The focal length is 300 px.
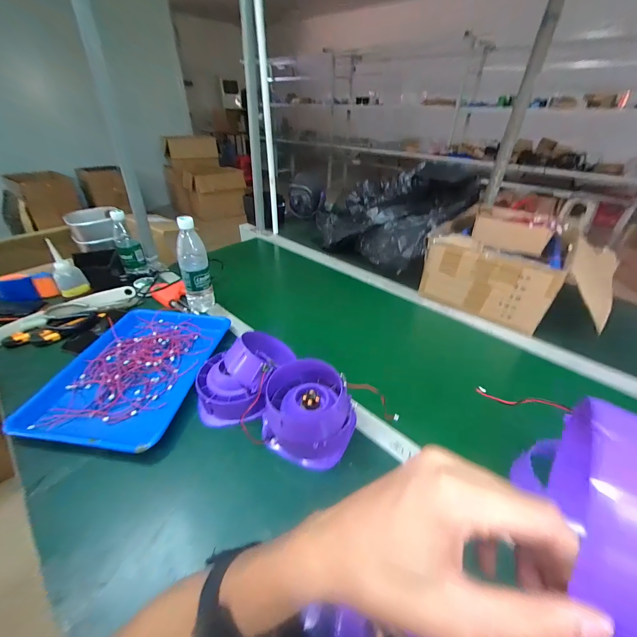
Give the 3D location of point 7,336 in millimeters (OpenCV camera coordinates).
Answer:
(-678, 39, 645)

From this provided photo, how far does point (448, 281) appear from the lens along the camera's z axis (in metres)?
0.767

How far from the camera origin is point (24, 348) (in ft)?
2.038

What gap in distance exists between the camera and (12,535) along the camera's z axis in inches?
37.52

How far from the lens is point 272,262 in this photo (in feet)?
4.204

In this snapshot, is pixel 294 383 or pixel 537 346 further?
pixel 537 346

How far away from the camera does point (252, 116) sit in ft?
3.241

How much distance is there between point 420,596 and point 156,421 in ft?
1.497

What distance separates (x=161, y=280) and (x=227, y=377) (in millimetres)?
479

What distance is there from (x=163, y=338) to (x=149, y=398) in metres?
0.143

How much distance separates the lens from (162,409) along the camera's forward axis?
497 millimetres

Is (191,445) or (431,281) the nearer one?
(191,445)

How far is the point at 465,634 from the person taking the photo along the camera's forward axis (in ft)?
0.417

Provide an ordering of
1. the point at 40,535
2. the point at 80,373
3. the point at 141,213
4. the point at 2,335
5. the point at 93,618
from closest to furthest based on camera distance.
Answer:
the point at 93,618
the point at 40,535
the point at 80,373
the point at 2,335
the point at 141,213

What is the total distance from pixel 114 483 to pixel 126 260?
677 millimetres

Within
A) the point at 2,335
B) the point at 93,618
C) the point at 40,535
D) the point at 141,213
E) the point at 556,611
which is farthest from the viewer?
the point at 141,213

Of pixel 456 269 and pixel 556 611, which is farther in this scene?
pixel 456 269

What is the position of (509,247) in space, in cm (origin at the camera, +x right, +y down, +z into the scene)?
(50.6, -18.8, 78.5)

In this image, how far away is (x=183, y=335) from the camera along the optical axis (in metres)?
0.655

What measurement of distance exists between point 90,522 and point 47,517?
56mm

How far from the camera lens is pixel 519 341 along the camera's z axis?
2.253ft

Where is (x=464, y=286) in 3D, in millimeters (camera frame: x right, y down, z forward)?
(367, -80, 747)

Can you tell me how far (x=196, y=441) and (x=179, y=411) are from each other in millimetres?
55
